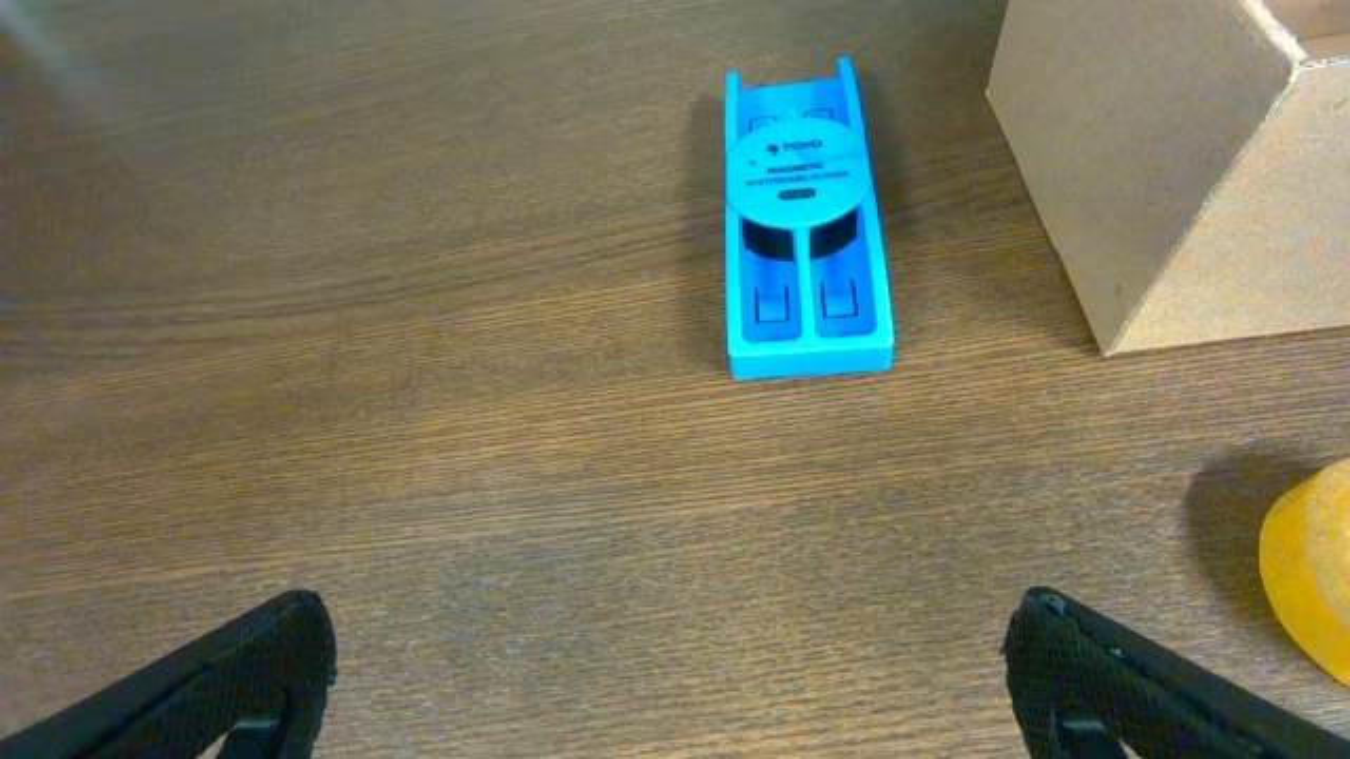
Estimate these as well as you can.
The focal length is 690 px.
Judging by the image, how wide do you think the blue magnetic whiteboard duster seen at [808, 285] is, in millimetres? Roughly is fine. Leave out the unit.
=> 51
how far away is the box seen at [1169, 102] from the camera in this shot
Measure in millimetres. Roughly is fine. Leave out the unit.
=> 165
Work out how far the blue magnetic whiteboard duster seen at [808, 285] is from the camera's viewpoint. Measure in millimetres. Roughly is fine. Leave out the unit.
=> 223
